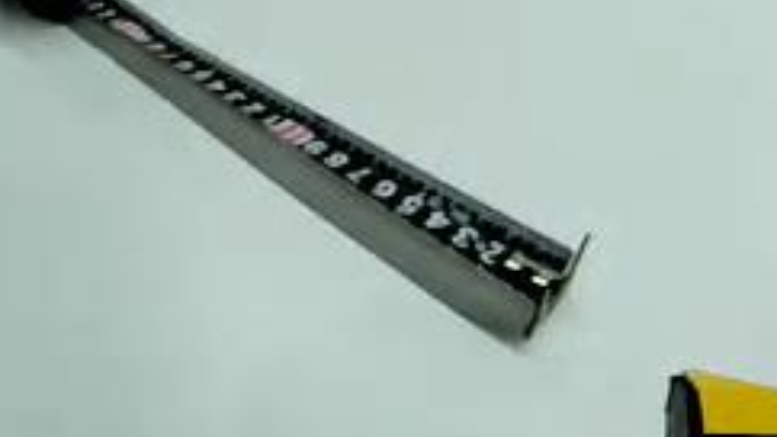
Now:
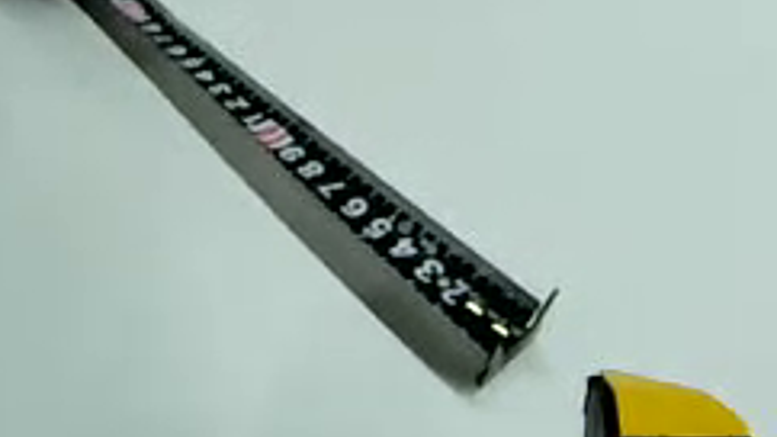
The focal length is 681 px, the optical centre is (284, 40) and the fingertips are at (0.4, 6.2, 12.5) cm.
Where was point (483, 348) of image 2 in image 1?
[530, 299]
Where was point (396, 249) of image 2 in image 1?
[430, 221]
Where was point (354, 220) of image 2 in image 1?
[386, 200]
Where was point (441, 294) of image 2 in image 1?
[480, 256]
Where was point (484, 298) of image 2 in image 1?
[521, 255]
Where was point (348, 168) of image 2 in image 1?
[372, 155]
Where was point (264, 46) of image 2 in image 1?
[266, 55]
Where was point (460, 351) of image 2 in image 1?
[504, 305]
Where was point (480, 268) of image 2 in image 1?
[512, 229]
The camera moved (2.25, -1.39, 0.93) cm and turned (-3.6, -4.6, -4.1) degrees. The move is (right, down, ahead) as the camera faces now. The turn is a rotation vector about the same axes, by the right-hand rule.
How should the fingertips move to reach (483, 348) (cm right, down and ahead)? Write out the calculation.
In image 1: (530, 299)
Lens distortion: noticeable, but triangulation still works here
Without the rotation = (530, 299) rotated by (3.6, 4.6, 4.1) degrees = (569, 277)
Shift in x = 569 - 483 = 86 px
Pixels from centre = 569 - 284 = 285 px
Depth = (focal length × move right - pixels from centre × move ahead) / shift = (681 × 2.25 - 285 × 0.93) / 86 = (1532.25 - 265.05) / 86 = 1267.2 / 86 = 14.7 cm
Right of the camera ≈ 4.8 cm
Down from the camera ≈ 7.4 cm
Offset = (right, down, depth) - fingertips = (4.8, 7.4, 14.7) - (0.4, 6.2, 12.5) = (4.4, 1.2, 2.2) cm
Would the fingertips close on that exact spot? no
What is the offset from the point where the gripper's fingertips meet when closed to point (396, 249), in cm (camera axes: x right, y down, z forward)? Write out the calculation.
In image 1: (430, 221)
Lens distortion: small
Without the rotation = (430, 221) rotated by (3.6, 4.6, 4.1) degrees = (474, 191)
Shift in x = 474 - 396 = 78 px
Pixels from centre = 474 - 284 = 190 px
Depth = (focal length × move right - pixels from centre × move ahead) / shift = (681 × 2.25 - 190 × 0.93) / 78 = (1532.25 - 176.7) / 78 = 1355.55 / 78 = 17.4 cm
Right of the camera ≈ 3.0 cm
Down from the camera ≈ 5.5 cm
Offset = (right, down, depth) - fingertips = (3.0, 5.5, 17.4) - (0.4, 6.2, 12.5) = (2.6, -0.7, 4.9) cm
Would the fingertips close on that exact spot? no
